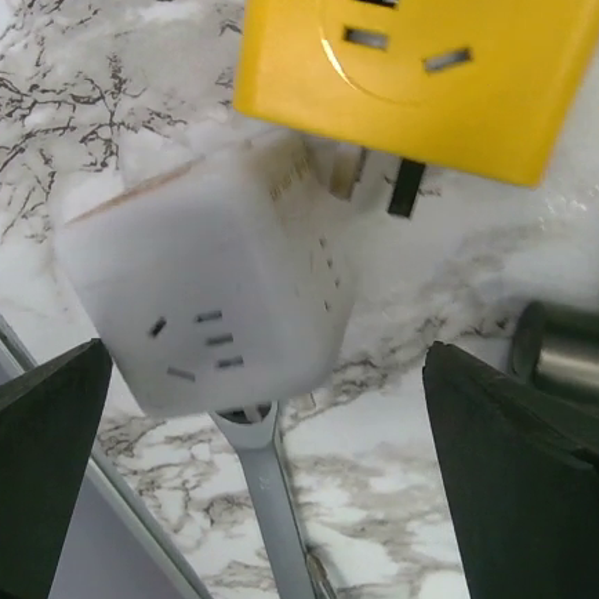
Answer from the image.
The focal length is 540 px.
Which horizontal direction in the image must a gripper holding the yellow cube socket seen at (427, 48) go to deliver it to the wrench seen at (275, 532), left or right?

Left.

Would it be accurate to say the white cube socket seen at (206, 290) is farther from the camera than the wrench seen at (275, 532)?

No.

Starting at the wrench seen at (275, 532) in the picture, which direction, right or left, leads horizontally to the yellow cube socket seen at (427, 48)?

Right.

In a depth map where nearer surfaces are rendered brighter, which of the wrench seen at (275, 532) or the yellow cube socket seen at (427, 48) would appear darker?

The wrench.

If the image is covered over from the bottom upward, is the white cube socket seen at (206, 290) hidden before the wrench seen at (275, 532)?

No.

